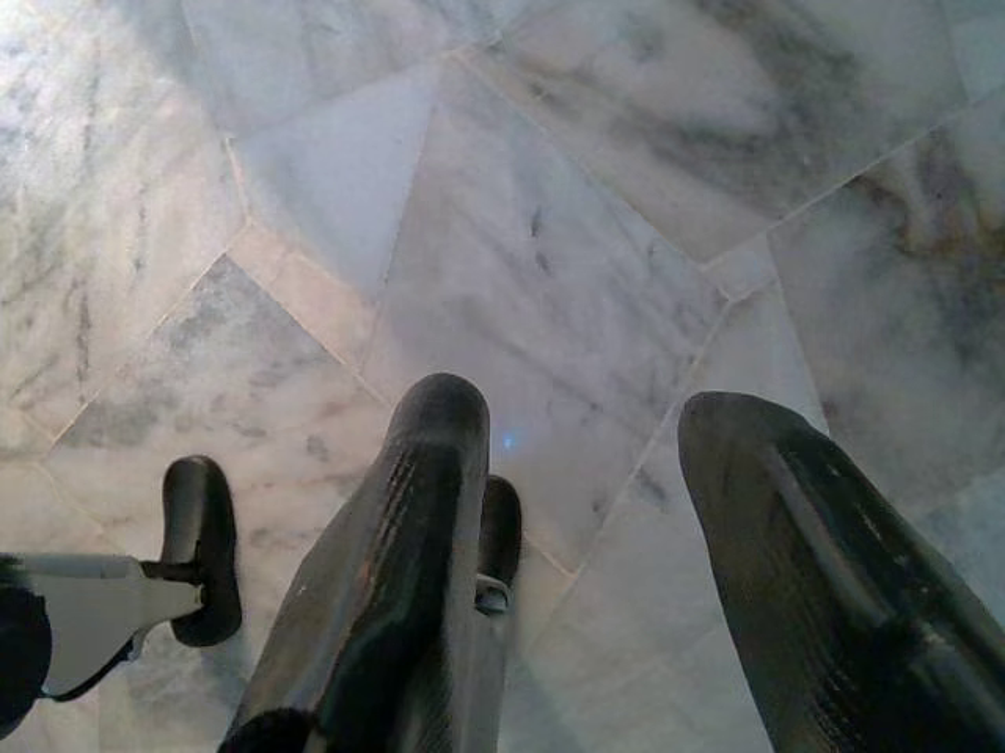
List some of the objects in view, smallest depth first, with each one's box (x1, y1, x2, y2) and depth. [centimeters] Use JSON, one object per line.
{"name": "black caster wheel", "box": [0, 557, 52, 739], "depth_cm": 41.3}
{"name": "black caster wheel", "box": [159, 457, 242, 648], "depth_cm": 65.2}

